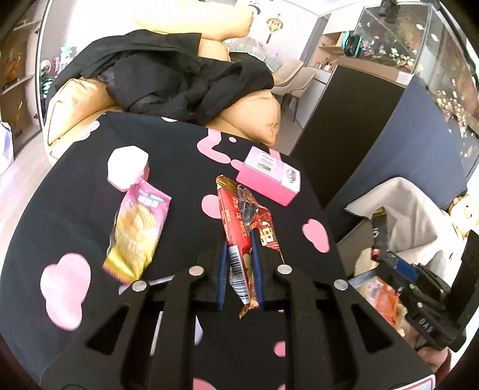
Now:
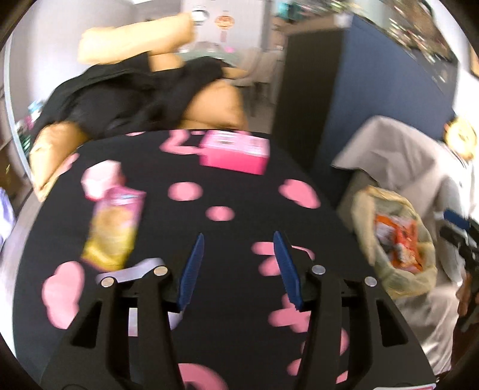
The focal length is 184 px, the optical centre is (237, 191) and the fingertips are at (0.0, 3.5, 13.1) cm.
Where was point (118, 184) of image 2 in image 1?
[144, 180]
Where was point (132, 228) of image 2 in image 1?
[153, 236]
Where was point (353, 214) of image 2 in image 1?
[355, 265]
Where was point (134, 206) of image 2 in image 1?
[157, 211]
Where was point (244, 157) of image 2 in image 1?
[278, 187]
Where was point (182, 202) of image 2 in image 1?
[209, 220]
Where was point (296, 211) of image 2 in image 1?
[311, 253]
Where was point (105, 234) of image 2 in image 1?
[125, 237]
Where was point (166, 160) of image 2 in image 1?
[199, 164]
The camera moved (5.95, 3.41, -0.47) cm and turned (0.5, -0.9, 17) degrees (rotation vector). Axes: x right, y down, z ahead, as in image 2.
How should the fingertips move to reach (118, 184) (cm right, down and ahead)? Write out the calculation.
Match in image 1: (144, 180)
Lens distortion: too large to triangulate
Depth by eye ≈ 25.2 cm
Right of the camera ≈ -19.3 cm
Down from the camera ≈ -1.1 cm
Offset = (right, down, depth) − fingertips = (-19.3, -1.1, 25.2) − (0.0, 3.5, 13.1) = (-19.3, -4.6, 12.1) cm
If I closed now, would that point be between the fingertips? no
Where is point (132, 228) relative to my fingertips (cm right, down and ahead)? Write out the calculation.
Match in image 1: (153, 236)
Lens distortion: too large to triangulate
Depth by eye ≈ 20.2 cm
Right of the camera ≈ -13.2 cm
Down from the camera ≈ 4.6 cm
Offset = (right, down, depth) − fingertips = (-13.2, 4.6, 20.2) − (0.0, 3.5, 13.1) = (-13.2, 1.1, 7.1) cm
If I closed now, would that point be between the fingertips? no
